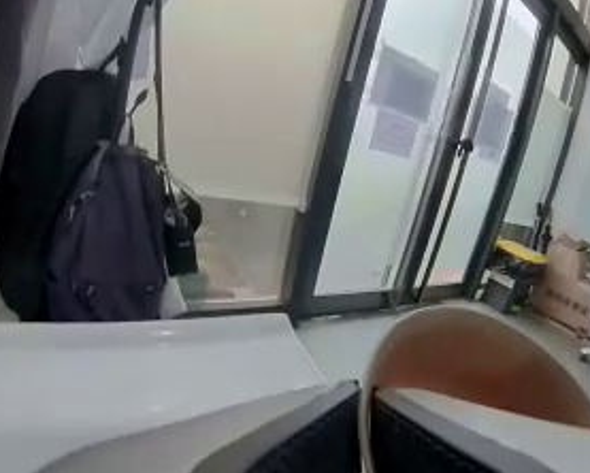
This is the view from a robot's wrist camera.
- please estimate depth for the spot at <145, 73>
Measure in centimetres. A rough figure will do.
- Roughly 62 centimetres
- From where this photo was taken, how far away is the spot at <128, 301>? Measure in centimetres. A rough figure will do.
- Roughly 62 centimetres
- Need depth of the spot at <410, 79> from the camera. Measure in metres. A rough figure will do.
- Roughly 1.50 metres
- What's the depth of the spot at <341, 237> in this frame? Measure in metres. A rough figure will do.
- Roughly 1.71 metres
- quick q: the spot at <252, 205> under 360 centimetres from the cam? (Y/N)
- Y
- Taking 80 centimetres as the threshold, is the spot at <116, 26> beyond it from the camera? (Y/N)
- N
